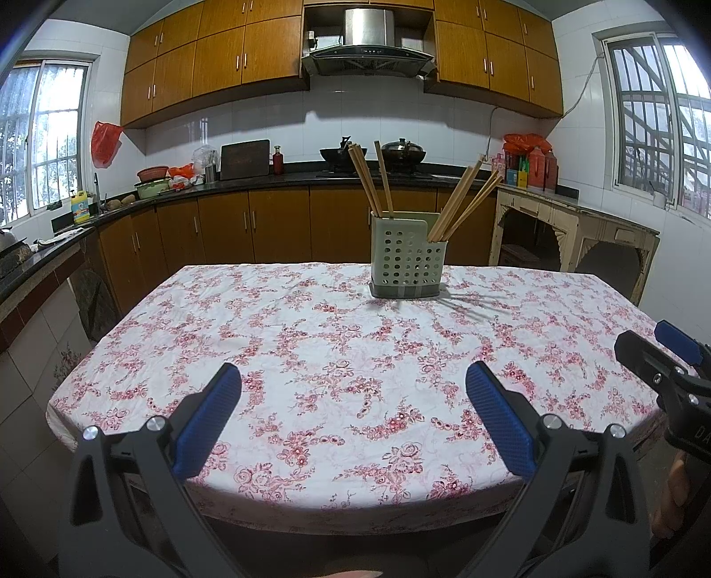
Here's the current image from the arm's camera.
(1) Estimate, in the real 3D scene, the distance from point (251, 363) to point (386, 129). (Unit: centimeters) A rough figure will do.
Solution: 204 centimeters
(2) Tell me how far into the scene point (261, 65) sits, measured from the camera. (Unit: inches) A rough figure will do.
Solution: 50 inches
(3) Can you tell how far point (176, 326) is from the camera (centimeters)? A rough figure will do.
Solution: 38 centimeters
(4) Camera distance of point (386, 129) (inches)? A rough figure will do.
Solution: 72 inches
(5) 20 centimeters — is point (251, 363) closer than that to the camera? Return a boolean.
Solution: false
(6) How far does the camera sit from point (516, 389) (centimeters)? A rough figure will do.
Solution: 28 centimeters
